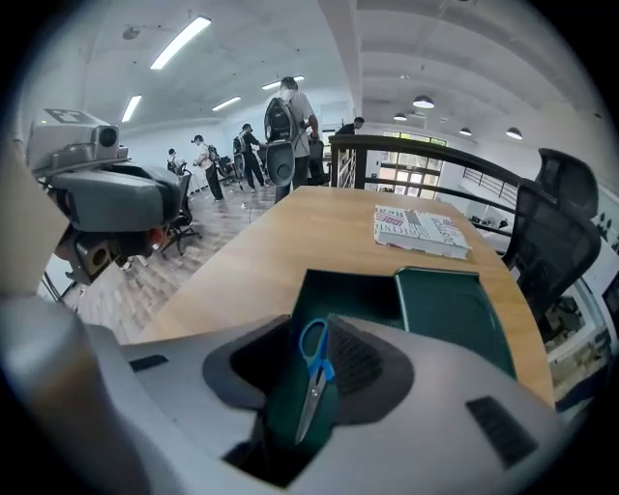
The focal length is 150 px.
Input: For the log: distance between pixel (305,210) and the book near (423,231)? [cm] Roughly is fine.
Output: 37 centimetres
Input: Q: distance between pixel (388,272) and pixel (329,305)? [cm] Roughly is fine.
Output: 14 centimetres
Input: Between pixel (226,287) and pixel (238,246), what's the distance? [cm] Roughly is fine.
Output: 13 centimetres
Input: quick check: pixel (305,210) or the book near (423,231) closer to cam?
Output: the book near (423,231)
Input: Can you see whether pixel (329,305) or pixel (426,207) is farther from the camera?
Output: pixel (426,207)
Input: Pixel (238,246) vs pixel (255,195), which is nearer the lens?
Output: pixel (238,246)
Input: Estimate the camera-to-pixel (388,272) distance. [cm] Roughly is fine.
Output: 26 centimetres
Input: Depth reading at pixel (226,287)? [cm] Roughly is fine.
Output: 25 centimetres
